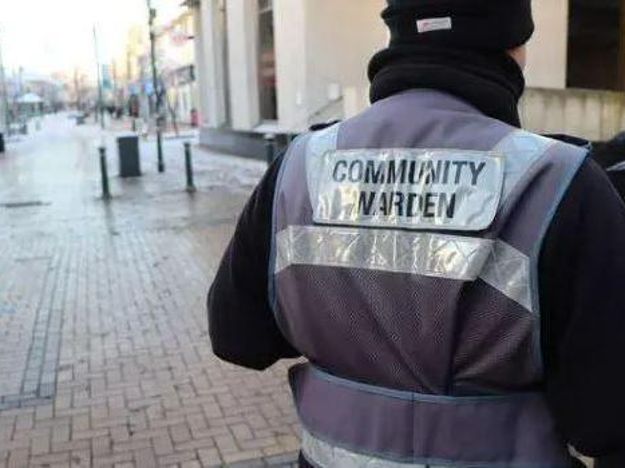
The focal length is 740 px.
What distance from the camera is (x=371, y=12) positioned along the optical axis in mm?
20665

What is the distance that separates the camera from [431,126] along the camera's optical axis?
5.00 ft

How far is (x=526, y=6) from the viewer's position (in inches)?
62.3

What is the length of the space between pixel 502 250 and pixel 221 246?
337 inches

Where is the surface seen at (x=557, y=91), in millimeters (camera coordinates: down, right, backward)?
(-2904, 4990, -15032)

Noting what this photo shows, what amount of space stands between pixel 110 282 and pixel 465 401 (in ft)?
23.0

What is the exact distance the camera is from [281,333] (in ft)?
6.16

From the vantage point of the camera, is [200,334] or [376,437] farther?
[200,334]

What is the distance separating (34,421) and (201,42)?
2808cm

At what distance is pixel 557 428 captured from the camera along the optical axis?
1.48 m

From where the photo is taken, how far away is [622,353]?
1356 millimetres

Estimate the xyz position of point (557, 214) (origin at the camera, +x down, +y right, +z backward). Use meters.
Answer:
(-0.04, 0.45, -1.36)

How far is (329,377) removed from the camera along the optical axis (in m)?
1.68

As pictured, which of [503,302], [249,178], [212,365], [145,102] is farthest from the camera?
[145,102]

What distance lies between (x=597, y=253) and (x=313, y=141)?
2.23 feet

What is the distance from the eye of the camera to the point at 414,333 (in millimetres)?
1489

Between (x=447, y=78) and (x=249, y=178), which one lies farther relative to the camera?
(x=249, y=178)

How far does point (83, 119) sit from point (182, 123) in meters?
19.1

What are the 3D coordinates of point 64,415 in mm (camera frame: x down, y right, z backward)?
(1127, -1539, -4601)

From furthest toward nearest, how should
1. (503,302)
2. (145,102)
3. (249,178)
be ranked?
(145,102) → (249,178) → (503,302)

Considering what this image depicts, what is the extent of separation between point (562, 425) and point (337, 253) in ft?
1.88

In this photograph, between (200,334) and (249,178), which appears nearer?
(200,334)

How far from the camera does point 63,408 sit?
4706mm
